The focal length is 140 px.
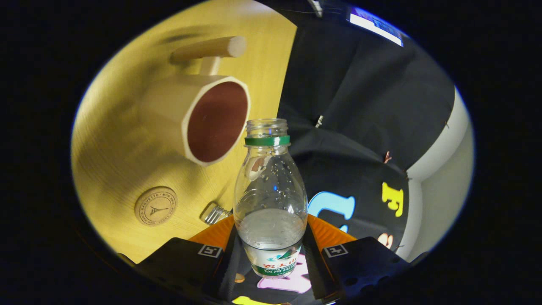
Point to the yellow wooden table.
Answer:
[123, 160]

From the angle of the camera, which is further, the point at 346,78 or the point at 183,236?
the point at 346,78

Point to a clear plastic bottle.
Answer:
(270, 186)

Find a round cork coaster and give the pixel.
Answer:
(156, 206)

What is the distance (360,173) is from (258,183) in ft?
3.163

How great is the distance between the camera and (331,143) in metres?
0.967

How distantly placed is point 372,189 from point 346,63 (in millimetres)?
1002

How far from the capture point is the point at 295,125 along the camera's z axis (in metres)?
0.992

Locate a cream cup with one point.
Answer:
[170,106]

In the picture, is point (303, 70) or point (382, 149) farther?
point (382, 149)

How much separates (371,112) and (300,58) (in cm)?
68.0

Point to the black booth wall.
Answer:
(360, 106)

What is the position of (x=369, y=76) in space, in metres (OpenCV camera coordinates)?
(0.653, -0.640, 0.609)

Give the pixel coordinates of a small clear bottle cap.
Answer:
(213,213)

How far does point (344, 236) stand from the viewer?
8.2cm

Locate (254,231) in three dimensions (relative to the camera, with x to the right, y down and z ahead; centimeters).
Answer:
(-1.5, 6.4, 9.0)

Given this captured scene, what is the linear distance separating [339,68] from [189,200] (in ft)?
3.664

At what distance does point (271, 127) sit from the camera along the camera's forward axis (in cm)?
8.8

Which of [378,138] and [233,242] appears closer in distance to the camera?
[233,242]

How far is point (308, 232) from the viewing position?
0.322 feet

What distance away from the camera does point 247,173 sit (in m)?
0.094

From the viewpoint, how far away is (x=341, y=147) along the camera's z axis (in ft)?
3.163

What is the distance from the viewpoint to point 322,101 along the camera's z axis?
2.910 feet
